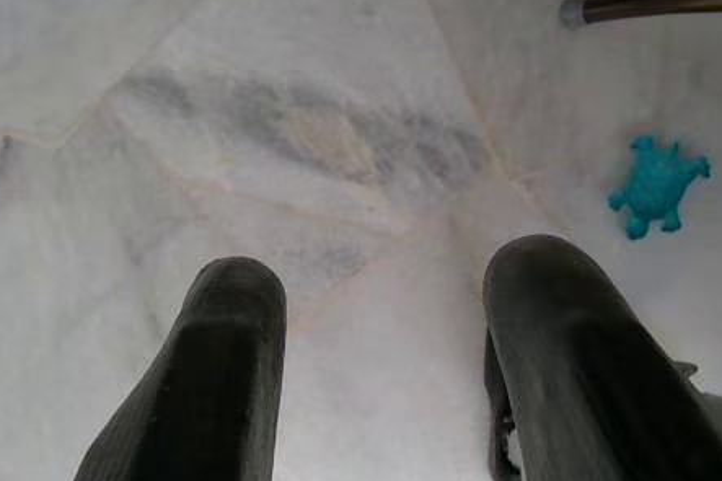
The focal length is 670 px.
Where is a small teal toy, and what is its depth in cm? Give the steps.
Position in the image: (659, 180)
Edges: (627, 237), (679, 145)
Span in the image = sqrt((679 - 627)**2 + (237 - 145)**2) = 106 px
True span ~ 9.8 cm
Depth = focal length * true span / span in the image = 670 * 9.8 / 106 = 61.9 cm
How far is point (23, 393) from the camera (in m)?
0.752
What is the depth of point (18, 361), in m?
0.752
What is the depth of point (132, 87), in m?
0.724
